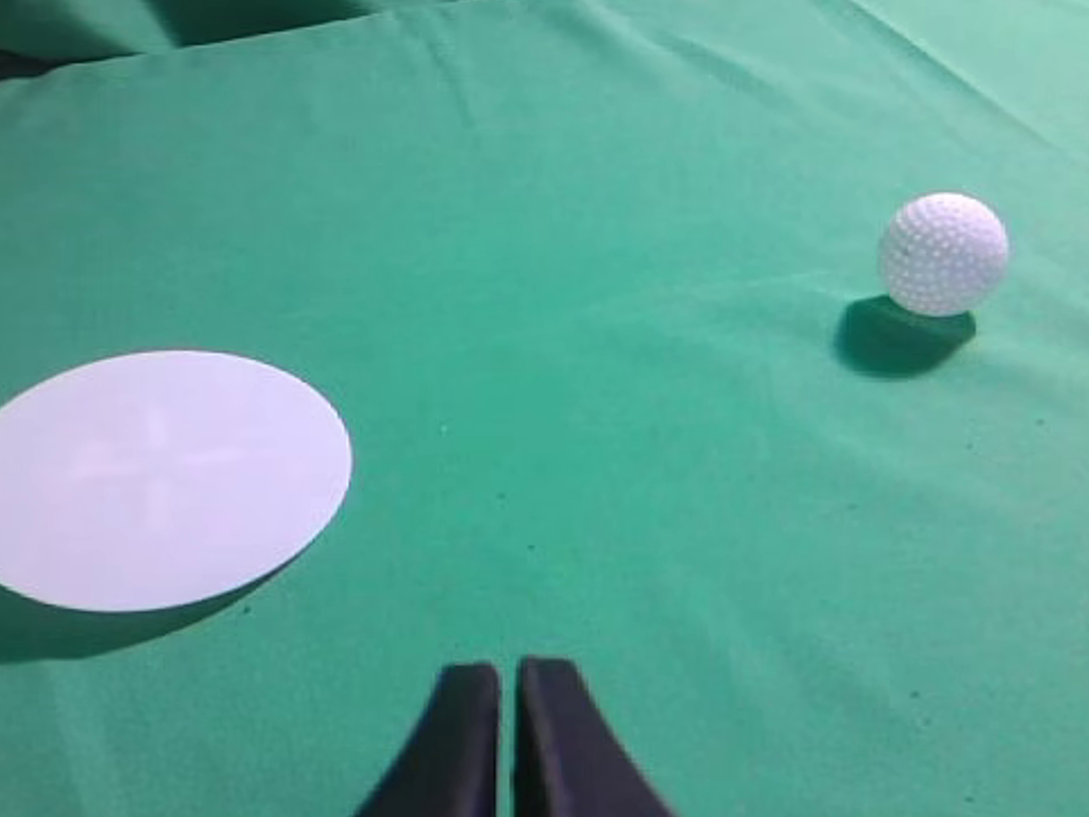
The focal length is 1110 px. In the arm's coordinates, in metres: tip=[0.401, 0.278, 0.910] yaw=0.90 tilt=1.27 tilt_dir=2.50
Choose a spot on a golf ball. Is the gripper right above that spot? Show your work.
Golf ball: pixel (942, 254)
Where the gripper would land: below the picture
Offset right in the picture ~ 0.131 m
Offset up in the picture ~ 0.240 m
Picture right, in the arm's axes = (cos(yaw), sin(yaw)) = (cos(0.90), sin(0.90)) = (0.622, 0.783)
Picture up, in the arm's axes = (-sin(yaw), cos(yaw)) = (-0.783, 0.622)
Move = offset right * picture right + offset up * picture up = 0.131 * (0.622, 0.783) + 0.240 * (-0.783, 0.622) = (-0.106, 0.252) m
Goal = tip + move = (0.401, 0.278) + (-0.106, 0.252) = (0.295, 0.530) m
Distance to move = sqrt((-0.106)**2 + 0.252**2) = 0.273 m
Lined up (within 0.02 m)? 0.273 >= 0.02, so no
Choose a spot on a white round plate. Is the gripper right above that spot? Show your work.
White round plate: pixel (148, 480)
Where the gripper would land: below the picture
Offset right in the picture ~ -0.119 m
Offset up in the picture ~ 0.185 m
Picture right, in the arm's axes = (cos(yaw), sin(yaw)) = (cos(0.90), sin(0.90)) = (0.622, 0.783)
Picture up, in the arm's axes = (-sin(yaw), cos(yaw)) = (-0.783, 0.622)
Move = offset right * picture right + offset up * picture up = -0.119 * (0.622, 0.783) + 0.185 * (-0.783, 0.622) = (-0.219, 0.022) m
Goal = tip + move = (0.401, 0.278) + (-0.219, 0.022) = (0.182, 0.300) m
Distance to move = sqrt((-0.219)**2 + 0.022**2) = 0.220 m
Lined up (within 0.02 m)? 0.220 >= 0.02, so no
